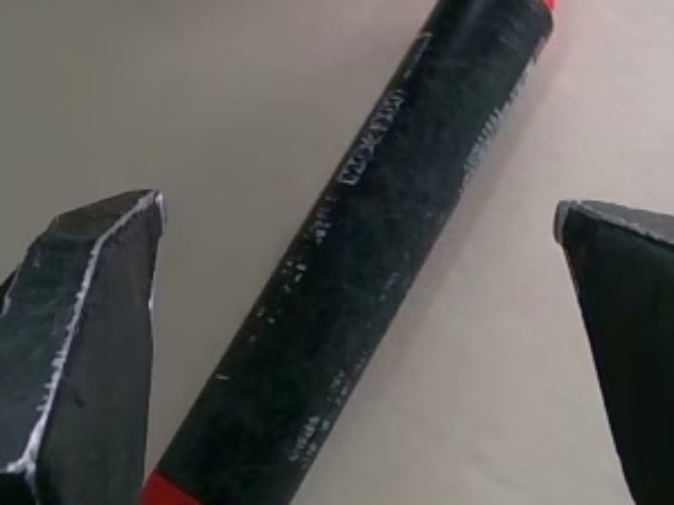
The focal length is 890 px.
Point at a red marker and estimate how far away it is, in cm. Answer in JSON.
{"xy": [364, 260], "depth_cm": 12.6}
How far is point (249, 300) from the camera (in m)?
0.133
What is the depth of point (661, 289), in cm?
7.8
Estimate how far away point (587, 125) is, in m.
0.144
